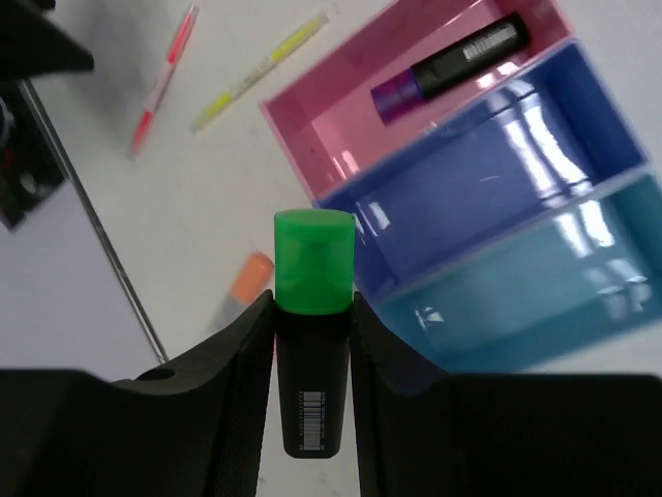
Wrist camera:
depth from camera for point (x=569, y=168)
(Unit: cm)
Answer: 26.8 cm.
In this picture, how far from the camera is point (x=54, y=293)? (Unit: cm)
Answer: 46.2 cm.
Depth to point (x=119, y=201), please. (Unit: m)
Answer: 0.413 m.
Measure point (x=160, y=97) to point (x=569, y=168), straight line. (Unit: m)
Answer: 0.349 m.
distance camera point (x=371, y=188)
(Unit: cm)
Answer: 30.5 cm.
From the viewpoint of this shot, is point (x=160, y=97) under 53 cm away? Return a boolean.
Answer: True
